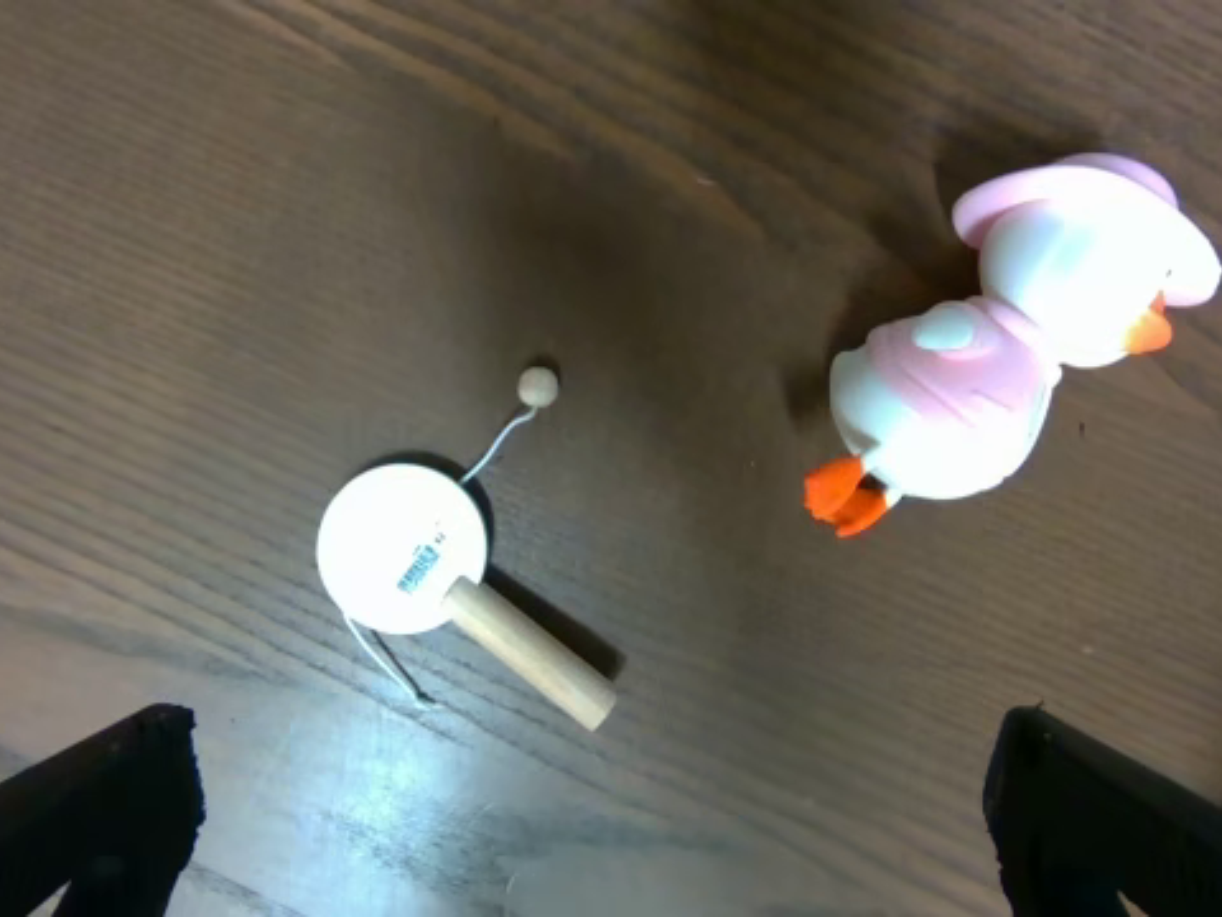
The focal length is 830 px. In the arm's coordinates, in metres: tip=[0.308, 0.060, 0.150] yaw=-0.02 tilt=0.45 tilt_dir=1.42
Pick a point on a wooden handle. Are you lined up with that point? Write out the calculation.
Wooden handle: at (492, 622)
Spot straight below the gripper: (544, 565)
Gap right in the picture ≈ -0.016 m
Gap up in the picture ≈ -0.015 m
Picture right, in the arm's axes = (cos(yaw), sin(yaw)) = (cos(-0.02), sin(-0.02)) = (1.000, -0.020)
Picture up, in the arm's axes = (-sin(yaw), cos(yaw)) = (0.020, 1.000)
Move = gap right × picture right + gap up × picture up = -0.016 × (1.000, -0.020) + (-0.015) × (0.020, 1.000) = (-0.016, -0.015) m
New position = tip + move = (0.308, 0.060) + (-0.016, -0.015) = (0.292, 0.045) m
Distance to move = √((-0.016)² + (-0.015)²) = 0.022 m
Lined up (within 0.02 m)? 0.022 ≥ 0.02, so no
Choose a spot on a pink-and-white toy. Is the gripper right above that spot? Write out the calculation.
Pink-and-white toy: at (1075, 227)
Spot straight below the gripper: (544, 565)
Gap right in the picture ≈ 0.133 m
Gap up in the picture ≈ 0.094 m
Picture right, in the arm's axes = (cos(yaw), sin(yaw)) = (cos(-0.02), sin(-0.02)) = (1.000, -0.020)
Picture up, in the arm's axes = (-sin(yaw), cos(yaw)) = (0.020, 1.000)
Move = gap right × picture right + gap up × picture up = 0.133 × (1.000, -0.020) + 0.094 × (0.020, 1.000) = (0.135, 0.091) m
New position = tip + move = (0.308, 0.060) + (0.135, 0.091) = (0.443, 0.151) m
Distance to move = √(0.135² + 0.091²) = 0.163 m
Lined up (within 0.02 m)? 0.163 ≥ 0.02, so no
